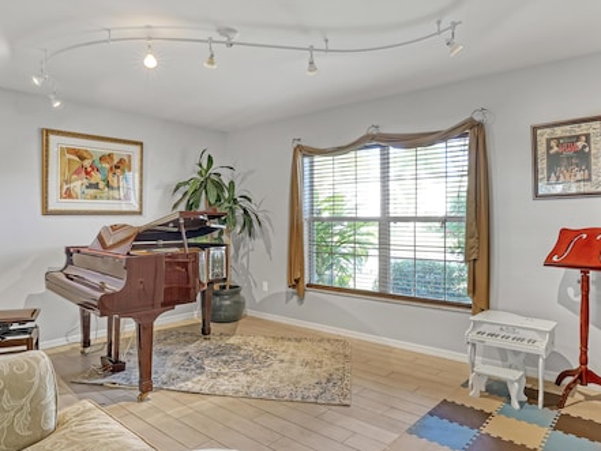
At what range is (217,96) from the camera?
4178 millimetres

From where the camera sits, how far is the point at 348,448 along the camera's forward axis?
2479mm

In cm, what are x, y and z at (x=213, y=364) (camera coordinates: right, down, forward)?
(-78, 123, 373)

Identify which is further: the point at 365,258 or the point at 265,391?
the point at 365,258

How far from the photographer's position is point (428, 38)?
2972 mm

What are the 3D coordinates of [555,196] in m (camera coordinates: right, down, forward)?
(1.98, -0.23, 3.54)

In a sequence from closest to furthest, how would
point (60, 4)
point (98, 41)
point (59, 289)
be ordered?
point (60, 4) < point (98, 41) < point (59, 289)

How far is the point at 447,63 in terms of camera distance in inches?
137

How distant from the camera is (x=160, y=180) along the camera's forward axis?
16.5 ft

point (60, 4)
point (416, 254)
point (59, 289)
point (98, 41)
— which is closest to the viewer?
point (60, 4)

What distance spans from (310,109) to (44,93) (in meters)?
2.74

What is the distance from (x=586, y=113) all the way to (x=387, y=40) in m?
1.67

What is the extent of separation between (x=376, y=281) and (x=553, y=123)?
2096 millimetres

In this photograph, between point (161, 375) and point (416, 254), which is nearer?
point (161, 375)

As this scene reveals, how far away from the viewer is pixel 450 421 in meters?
2.85

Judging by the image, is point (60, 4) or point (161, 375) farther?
point (161, 375)

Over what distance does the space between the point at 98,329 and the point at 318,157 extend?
310 cm

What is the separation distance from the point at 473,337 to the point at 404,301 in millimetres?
1056

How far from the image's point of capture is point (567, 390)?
3.13 metres

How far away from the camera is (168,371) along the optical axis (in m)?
3.52

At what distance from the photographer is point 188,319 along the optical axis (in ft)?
17.7

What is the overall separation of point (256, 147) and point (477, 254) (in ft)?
9.68

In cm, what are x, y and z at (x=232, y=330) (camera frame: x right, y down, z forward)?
(-80, 121, 487)
